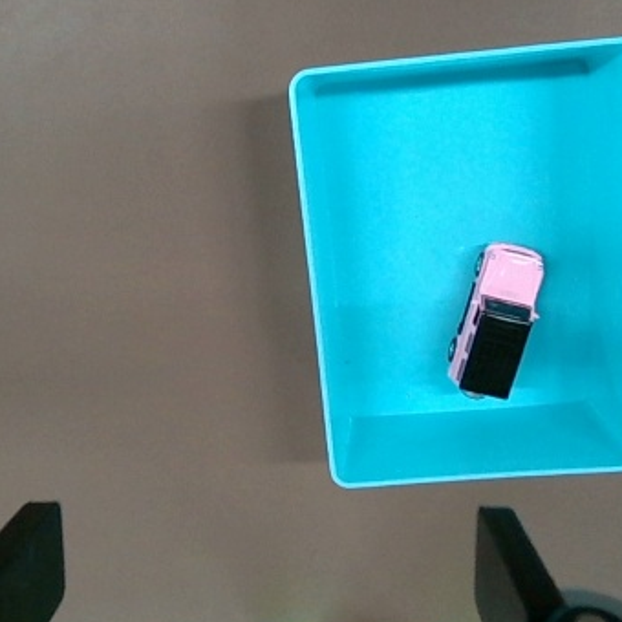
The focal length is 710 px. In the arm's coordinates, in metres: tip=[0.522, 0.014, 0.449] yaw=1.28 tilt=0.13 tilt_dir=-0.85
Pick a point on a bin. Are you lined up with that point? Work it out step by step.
Bin: pixel (315, 284)
Going straight down, the gripper lands at: (341, 216)
Offset right in the image ≈ -0.015 m
Offset up in the image ≈ -0.033 m
Image right, in the arm's axes = (cos(yaw), sin(yaw)) = (cos(1.28), sin(1.28)) = (0.287, 0.958)
Image up, in the arm's axes = (-sin(yaw), cos(yaw)) = (-0.958, 0.287)
Move = offset right × image right + offset up × image up = -0.015 × (0.287, 0.958) + (-0.033) × (-0.958, 0.287) = (0.027, -0.024) m
Target = tip + move = (0.522, 0.014) + (0.027, -0.024) = (0.549, -0.010) m
Length of the move = √(0.027² + (-0.024)²) = 0.036 m
Lined up (within 0.02 m)? 0.036 ≥ 0.02, so no
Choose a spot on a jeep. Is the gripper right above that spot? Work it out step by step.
Jeep: pixel (498, 322)
Going straight down, the gripper lands at: (341, 216)
Offset right in the image ≈ 0.125 m
Offset up in the image ≈ -0.076 m
Image right, in the arm's axes = (cos(yaw), sin(yaw)) = (cos(1.28), sin(1.28)) = (0.287, 0.958)
Image up, in the arm's axes = (-sin(yaw), cos(yaw)) = (-0.958, 0.287)
Move = offset right × image right + offset up × image up = 0.125 × (0.287, 0.958) + (-0.076) × (-0.958, 0.287) = (0.109, 0.098) m
Target = tip + move = (0.522, 0.014) + (0.109, 0.098) = (0.631, 0.112) m
Length of the move = √(0.109² + 0.098²) = 0.147 m
Lined up (within 0.02 m)? 0.147 ≥ 0.02, so no
